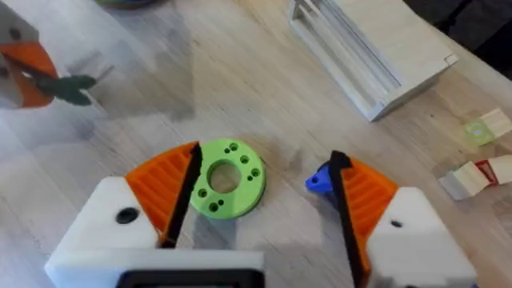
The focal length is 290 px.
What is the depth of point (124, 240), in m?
0.132
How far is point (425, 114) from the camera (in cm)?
37.2
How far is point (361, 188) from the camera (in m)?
0.175
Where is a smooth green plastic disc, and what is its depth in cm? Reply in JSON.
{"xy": [228, 178], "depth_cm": 33.0}
